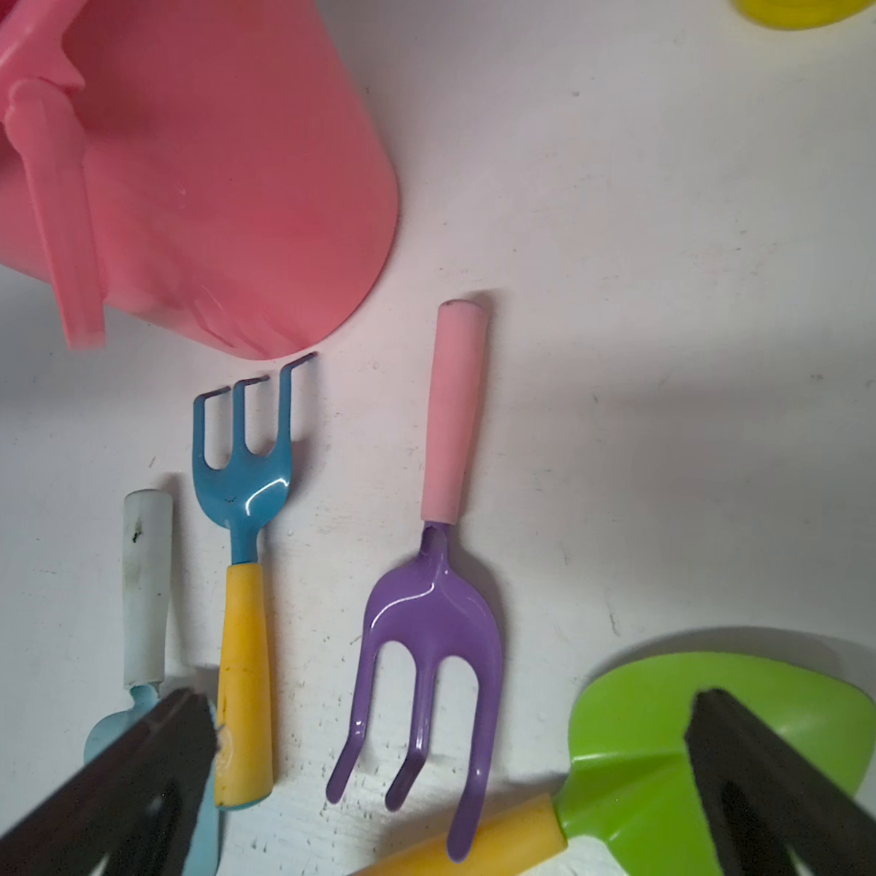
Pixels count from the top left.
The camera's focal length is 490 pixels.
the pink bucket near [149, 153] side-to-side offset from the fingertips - Left: 10.1 cm.
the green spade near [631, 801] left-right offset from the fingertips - Right: 6.6 cm.
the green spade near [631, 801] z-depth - 18.2 cm.
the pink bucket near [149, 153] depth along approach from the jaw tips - 11.9 cm.
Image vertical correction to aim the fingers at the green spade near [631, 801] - Down.
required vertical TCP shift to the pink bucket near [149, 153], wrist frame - Up: 9.2 cm.
